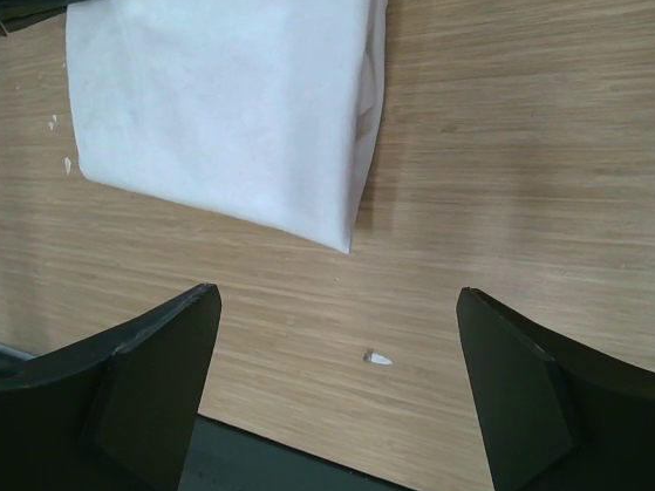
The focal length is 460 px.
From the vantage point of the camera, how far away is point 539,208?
23.8 centimetres

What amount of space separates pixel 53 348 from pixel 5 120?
25.2 centimetres

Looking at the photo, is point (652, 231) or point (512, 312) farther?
point (652, 231)

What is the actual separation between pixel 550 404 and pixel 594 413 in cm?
1.5

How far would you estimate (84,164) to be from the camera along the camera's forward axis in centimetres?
37.9

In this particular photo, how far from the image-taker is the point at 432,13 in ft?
0.803

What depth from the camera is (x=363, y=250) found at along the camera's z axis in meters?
0.298

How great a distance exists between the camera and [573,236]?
0.764 ft

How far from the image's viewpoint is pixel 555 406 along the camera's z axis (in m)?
0.080

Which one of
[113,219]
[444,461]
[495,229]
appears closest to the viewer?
[495,229]

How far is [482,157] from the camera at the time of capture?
9.76 inches

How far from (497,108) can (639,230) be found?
0.093m

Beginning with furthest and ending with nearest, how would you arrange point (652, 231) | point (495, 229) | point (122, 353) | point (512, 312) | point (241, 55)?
point (241, 55)
point (495, 229)
point (652, 231)
point (512, 312)
point (122, 353)

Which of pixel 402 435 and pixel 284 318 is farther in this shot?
pixel 284 318

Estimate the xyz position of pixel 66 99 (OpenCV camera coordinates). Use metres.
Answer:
(-0.237, -0.133, 0.420)

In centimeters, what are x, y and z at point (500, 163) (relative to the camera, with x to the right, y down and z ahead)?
(9.4, -4.4, 24.4)

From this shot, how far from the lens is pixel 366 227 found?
0.293 metres

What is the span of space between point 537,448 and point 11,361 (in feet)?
2.118

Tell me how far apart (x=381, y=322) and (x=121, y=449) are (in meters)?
0.229

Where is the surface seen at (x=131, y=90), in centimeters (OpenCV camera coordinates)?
(-13.9, -11.0, 32.8)

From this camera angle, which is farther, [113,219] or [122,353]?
[113,219]

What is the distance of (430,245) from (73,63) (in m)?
0.308

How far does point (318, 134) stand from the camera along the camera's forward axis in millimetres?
261
